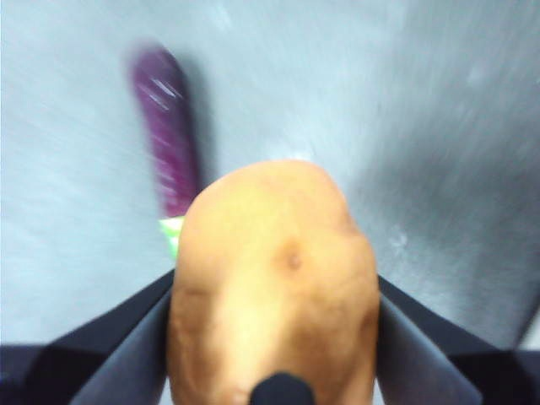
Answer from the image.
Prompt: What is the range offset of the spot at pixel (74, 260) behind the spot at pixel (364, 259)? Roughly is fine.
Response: Approximately 21 centimetres

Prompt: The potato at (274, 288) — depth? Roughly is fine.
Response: Approximately 8 centimetres

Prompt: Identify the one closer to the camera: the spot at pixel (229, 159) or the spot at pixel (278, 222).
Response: The spot at pixel (278, 222)

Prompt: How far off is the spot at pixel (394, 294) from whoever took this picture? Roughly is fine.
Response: Approximately 11 centimetres

